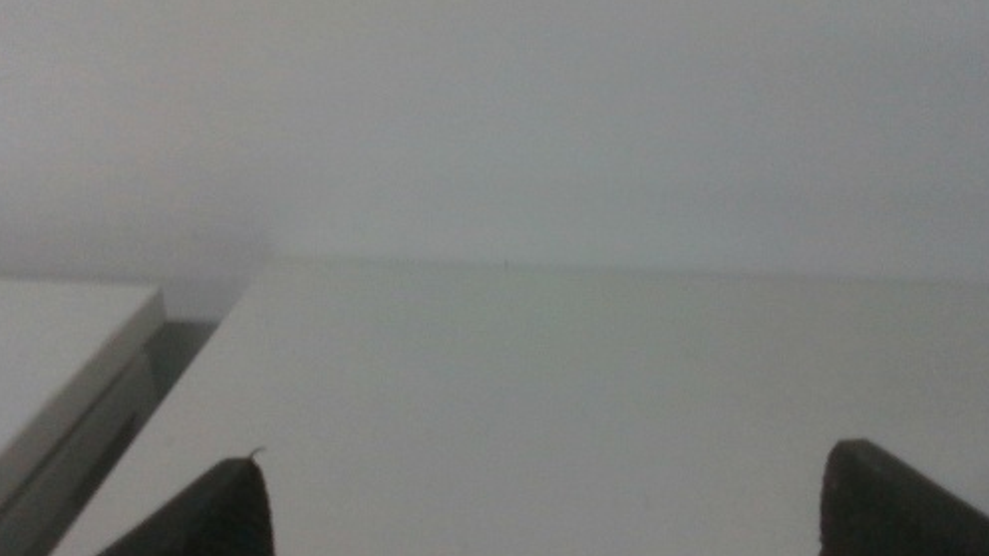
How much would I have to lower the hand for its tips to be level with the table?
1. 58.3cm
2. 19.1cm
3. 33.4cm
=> 2
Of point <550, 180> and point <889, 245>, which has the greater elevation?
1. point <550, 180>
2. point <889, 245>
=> 1
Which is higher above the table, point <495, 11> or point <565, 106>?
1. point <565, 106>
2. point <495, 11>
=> 2
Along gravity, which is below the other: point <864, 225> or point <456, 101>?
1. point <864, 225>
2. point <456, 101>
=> 1
